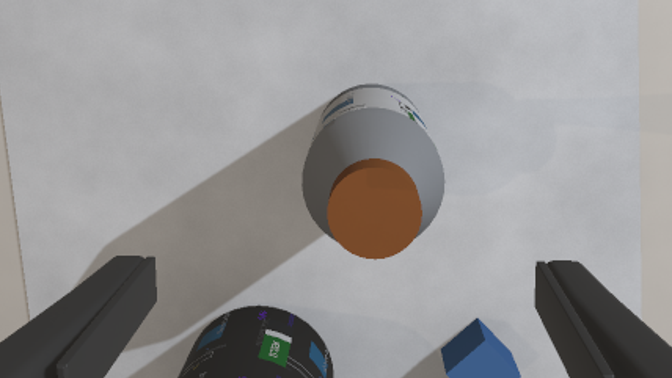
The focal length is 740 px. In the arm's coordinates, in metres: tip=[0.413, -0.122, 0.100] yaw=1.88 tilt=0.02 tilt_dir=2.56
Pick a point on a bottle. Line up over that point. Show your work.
Bottle: at (372, 171)
Spot straight below the gripper: (352, 160)
Offset right in the picture ≈ 0.006 m
Offset up in the picture ≈ 0.000 m
Picture right, in the arm's axes = (cos(yaw), sin(yaw)) = (cos(1.88), sin(1.88)) = (-0.304, 0.953)
Picture up, in the arm's axes = (-sin(yaw), cos(yaw)) = (-0.953, -0.304)
Move = offset right · picture right + offset up · picture up = 0.006 · (-0.304, 0.953) + 0.000 · (-0.953, -0.304) = (-0.002, 0.006) m
Goal = tip + move = (0.413, -0.122) + (-0.002, 0.006) = (0.411, -0.116) m
Distance to move = √((-0.002)² + 0.006²) = 0.006 m
Already lined up (within 0.02 m)? 0.006 < 0.02, so yes
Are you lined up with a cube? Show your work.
Cube: at (479, 356)
Spot straight below the gripper: (352, 160)
Offset right in the picture ≈ 0.057 m
Offset up in the picture ≈ -0.113 m
Picture right, in the arm's axes = (cos(yaw), sin(yaw)) = (cos(1.88), sin(1.88)) = (-0.304, 0.953)
Picture up, in the arm's axes = (-sin(yaw), cos(yaw)) = (-0.953, -0.304)
Move = offset right · picture right + offset up · picture up = 0.057 · (-0.304, 0.953) + (-0.113) · (-0.953, -0.304) = (0.090, 0.089) m
Goal = tip + move = (0.413, -0.122) + (0.090, 0.089) = (0.503, -0.033) m
Distance to move = √(0.090² + 0.089²) = 0.127 m
Lined up (within 0.02 m)? 0.127 ≥ 0.02, so no
